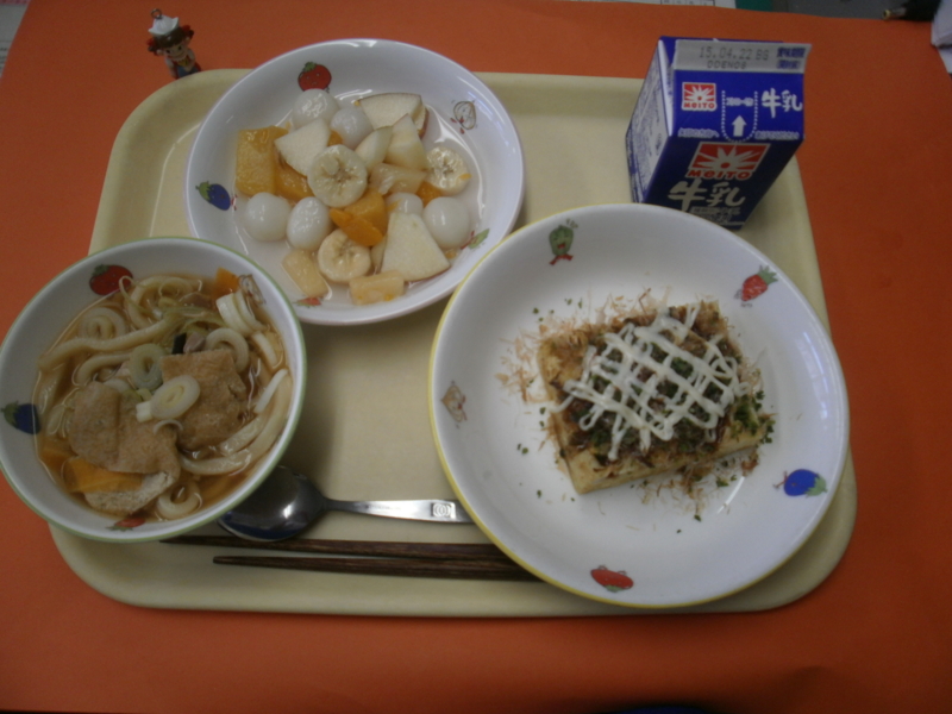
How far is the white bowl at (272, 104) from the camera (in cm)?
36.2
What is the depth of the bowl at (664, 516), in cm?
32.5
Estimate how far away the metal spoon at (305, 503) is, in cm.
32.0
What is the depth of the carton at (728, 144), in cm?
34.1
